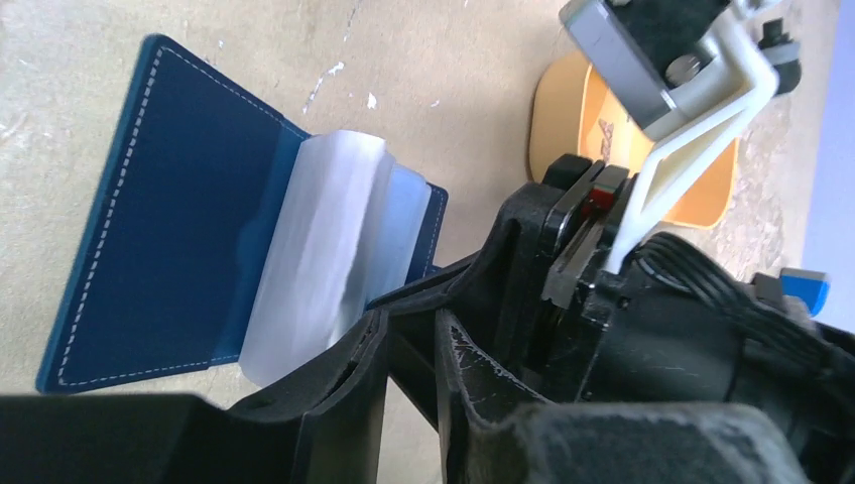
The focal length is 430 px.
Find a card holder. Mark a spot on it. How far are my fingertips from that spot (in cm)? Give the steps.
Where the fingertips would meet: at (411, 319), depth: about 14.8 cm
Card holder: at (155, 308), depth: about 16.5 cm
Ahead = object depth - fingertip depth = 16.5 - 14.8 = 1.7 cm
Right of the fingertips: about -9.9 cm
Down from the fingertips: about -0.1 cm
Total distance = sqrt(ahead^2 + right^2 + down^2) = sqrt(1.7^2 + (-9.9)^2 + (-0.1)^2) = 10.0 cm
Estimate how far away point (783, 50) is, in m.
0.393
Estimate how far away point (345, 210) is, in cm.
17.2
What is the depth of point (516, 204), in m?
0.113
